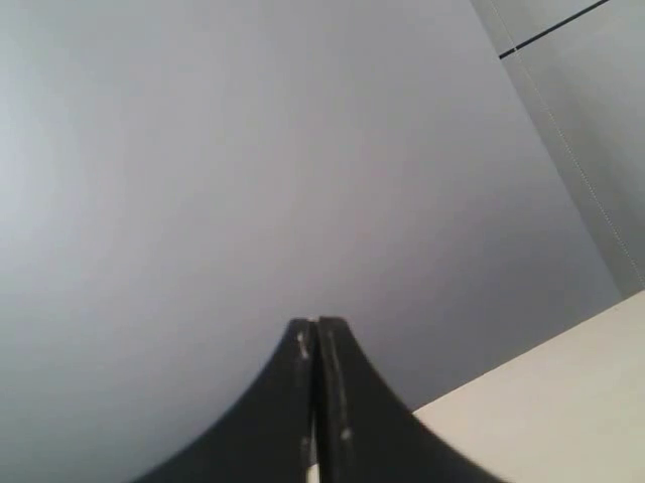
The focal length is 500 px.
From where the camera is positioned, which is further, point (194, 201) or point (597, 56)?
point (597, 56)

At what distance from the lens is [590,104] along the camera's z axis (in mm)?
995

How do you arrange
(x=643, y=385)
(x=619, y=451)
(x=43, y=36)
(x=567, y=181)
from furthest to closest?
(x=567, y=181) > (x=43, y=36) > (x=643, y=385) > (x=619, y=451)

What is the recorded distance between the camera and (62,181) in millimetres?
888

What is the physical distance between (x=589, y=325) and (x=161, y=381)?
2.358 feet

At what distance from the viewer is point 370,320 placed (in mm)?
943

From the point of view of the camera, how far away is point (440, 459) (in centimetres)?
6.5

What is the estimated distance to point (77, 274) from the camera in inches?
35.25

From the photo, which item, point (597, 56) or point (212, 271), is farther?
point (597, 56)

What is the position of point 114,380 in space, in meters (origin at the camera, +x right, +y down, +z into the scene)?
(-0.378, 0.293, 0.916)

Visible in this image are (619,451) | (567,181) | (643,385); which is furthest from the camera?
(567,181)

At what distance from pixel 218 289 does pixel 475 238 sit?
498mm

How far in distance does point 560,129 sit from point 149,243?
84.0 cm

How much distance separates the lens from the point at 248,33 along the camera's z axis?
3.027 ft

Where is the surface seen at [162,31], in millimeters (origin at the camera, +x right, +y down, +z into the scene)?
(-286, -342, 905)

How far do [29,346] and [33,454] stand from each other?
0.212m

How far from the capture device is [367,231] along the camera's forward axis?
0.944 metres

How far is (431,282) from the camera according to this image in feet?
3.124

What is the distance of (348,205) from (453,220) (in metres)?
0.205

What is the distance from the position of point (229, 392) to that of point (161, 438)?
0.148 meters

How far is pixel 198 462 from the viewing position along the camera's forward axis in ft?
0.205

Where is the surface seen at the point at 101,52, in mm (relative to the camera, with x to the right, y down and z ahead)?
(-392, -300, 892)
